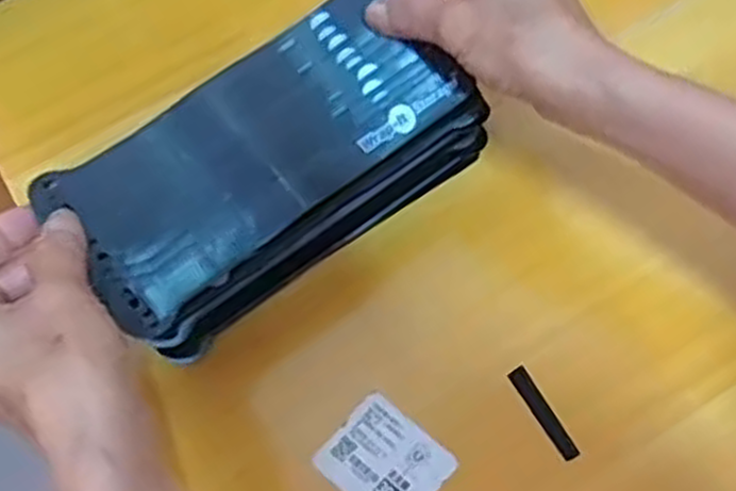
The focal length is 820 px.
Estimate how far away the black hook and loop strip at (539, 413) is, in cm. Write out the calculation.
Edge pixels: (513, 369), (574, 460)
Actual span ≈ 5.7 cm
Span in pixels = sqrt((574 - 513)^2 + (460 - 369)^2) = 110 px
Depth = focal length * actual span / span in pixels = 820 * 5.7 / 110 = 42.5 cm
